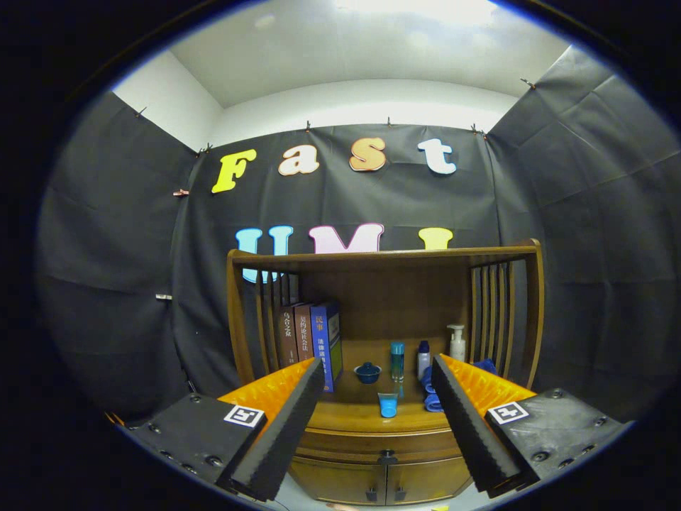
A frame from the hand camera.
Query: depth of the surface at <387, 165>
Measure in mm.
Result: Approx. 1116 millimetres.
Query: Depth check: is the surface at <340, 204> in front of the surface at <259, 133> from the camera's point of view? (yes/no)
Result: Yes.
Query: Estimate the camera's range to the surface at <460, 301>. Measure in mm.
Result: Approx. 628 millimetres.
Query: Tell me the distance between the surface at <335, 235> and the surface at <259, 133>. Measure in mm.
Result: Approx. 1066 millimetres.
Query: Is the gap between the camera and the surface at <560, 282> smaller than 500 millimetres? (yes/no)
Result: No.
Query: please estimate depth for the surface at <408, 182>
Measure in mm.
Result: Approx. 1079 millimetres.
